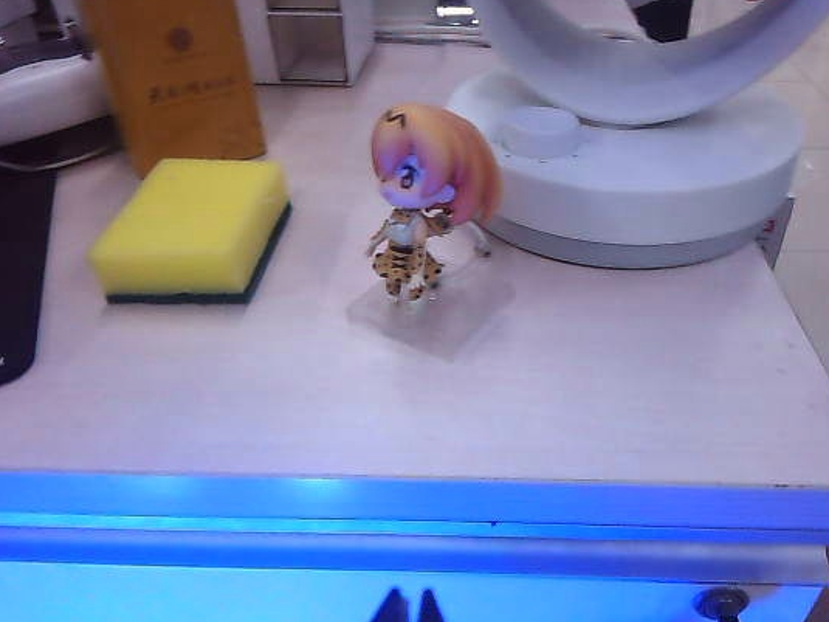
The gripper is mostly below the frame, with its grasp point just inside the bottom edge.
how far is the sponge off the gripper centerline, left or right? Report lengths in millimetres.
131 mm left
Estimate the distance between the fingertips and the small figurine. Report lengths in millimetres.
215 mm
What is the depth gap between the gripper fingertips and the sponge, along the approach direction only? Report lengths in millimetres.
244 mm
